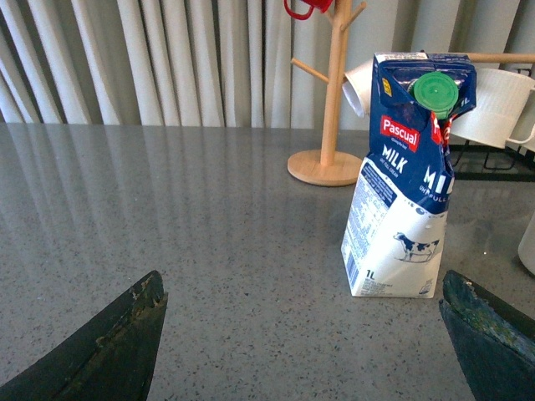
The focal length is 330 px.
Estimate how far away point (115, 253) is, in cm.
34.8
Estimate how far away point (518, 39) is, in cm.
62.5
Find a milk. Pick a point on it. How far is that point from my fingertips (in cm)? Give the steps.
Where the fingertips would meet: at (296, 275), depth ≈ 10.2 cm
Milk: at (405, 175), depth ≈ 24.4 cm
Forward = object depth − fingertip depth = 24.4 − 10.2 = 14.2 cm
Right of the fingertips ≈ 9.3 cm
Down from the fingertips ≈ -4.3 cm
Straight-line distance = √(forward² + right² + down²) = √(14.2² + 9.3² + (-4.3)²) = 17.5 cm
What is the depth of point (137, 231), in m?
0.383
